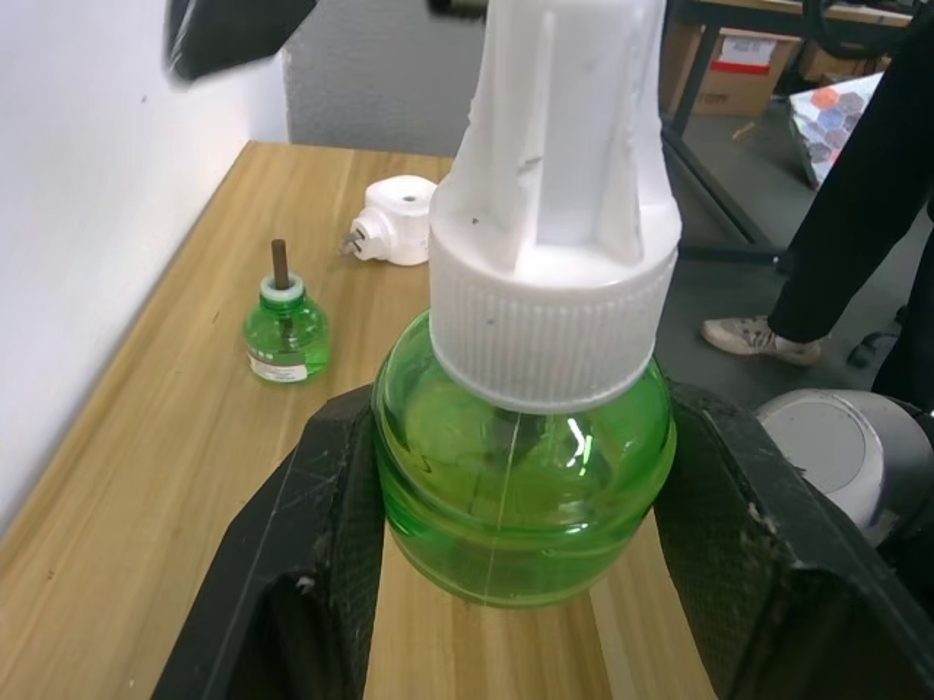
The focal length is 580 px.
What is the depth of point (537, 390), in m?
0.06
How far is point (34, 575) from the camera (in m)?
0.22
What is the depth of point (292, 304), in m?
0.28
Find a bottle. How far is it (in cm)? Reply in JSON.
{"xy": [286, 328], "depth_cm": 28.3}
